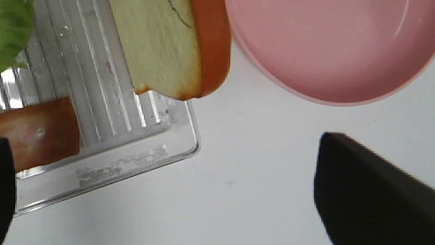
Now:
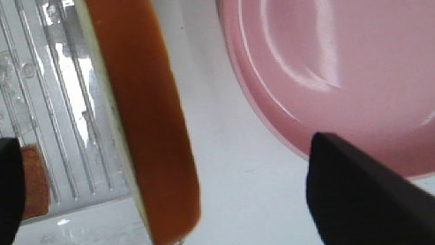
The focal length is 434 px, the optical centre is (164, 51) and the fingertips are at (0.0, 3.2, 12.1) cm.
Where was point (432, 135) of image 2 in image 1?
[376, 73]
